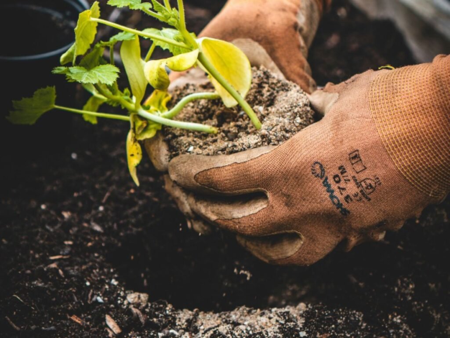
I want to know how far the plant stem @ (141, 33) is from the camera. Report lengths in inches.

16.4

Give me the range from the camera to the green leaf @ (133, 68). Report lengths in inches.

17.7

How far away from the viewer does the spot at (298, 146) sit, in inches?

16.8

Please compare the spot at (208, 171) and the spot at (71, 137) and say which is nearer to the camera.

spot at (208, 171)

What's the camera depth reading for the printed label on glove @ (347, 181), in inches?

16.5

